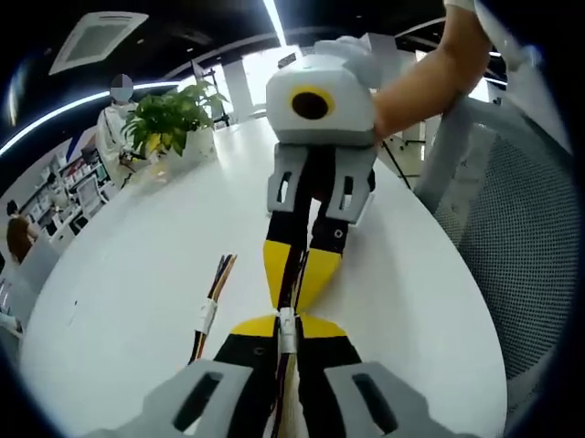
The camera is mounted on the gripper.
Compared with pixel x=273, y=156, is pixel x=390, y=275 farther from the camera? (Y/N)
N
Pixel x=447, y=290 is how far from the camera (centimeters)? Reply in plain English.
Approximately 12.1 cm.
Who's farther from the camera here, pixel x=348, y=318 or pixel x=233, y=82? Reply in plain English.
Pixel x=233, y=82, I'd say.
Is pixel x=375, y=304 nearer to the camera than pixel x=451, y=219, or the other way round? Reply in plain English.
Pixel x=375, y=304 is in front.
